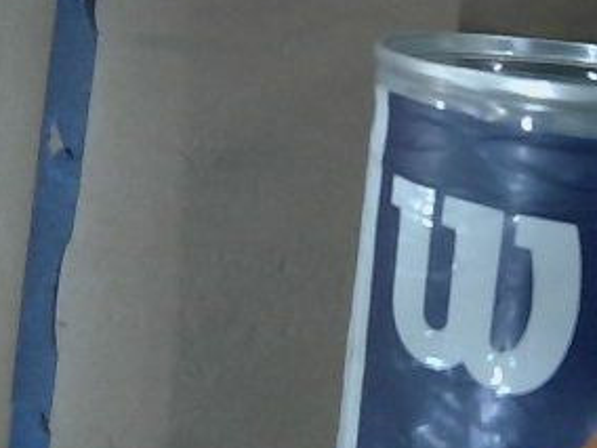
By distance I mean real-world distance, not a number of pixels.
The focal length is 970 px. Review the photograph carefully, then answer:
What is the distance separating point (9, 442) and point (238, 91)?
0.10 metres

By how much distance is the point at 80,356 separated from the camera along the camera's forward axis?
24.5 centimetres

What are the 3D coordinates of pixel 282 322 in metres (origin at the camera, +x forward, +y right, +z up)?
(0.237, -0.004, -0.023)

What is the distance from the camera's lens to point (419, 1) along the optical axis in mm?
212

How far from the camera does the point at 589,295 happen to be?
5.94 inches

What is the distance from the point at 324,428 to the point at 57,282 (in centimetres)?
7.3

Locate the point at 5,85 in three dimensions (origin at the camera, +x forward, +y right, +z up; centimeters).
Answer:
(22.8, -6.6, 3.2)

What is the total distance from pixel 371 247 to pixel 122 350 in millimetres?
90

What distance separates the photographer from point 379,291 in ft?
0.56

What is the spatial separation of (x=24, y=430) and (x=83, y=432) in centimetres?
1.4

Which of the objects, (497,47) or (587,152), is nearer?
(587,152)

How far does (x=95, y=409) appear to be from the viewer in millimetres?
248

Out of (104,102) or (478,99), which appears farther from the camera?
(104,102)

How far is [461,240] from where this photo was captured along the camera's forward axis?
15.7 cm

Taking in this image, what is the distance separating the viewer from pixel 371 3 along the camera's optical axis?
0.699 feet

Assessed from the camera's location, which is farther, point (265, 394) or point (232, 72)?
point (265, 394)

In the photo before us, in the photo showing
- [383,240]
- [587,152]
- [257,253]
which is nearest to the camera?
[587,152]

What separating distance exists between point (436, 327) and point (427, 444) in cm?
2.1

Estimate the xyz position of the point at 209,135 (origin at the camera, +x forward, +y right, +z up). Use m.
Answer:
(0.226, -0.020, 0.020)

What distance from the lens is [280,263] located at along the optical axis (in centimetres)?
23.3

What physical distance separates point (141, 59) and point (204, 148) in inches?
0.96

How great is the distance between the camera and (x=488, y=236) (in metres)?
0.15

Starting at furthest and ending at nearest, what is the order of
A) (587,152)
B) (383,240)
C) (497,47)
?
(497,47)
(383,240)
(587,152)
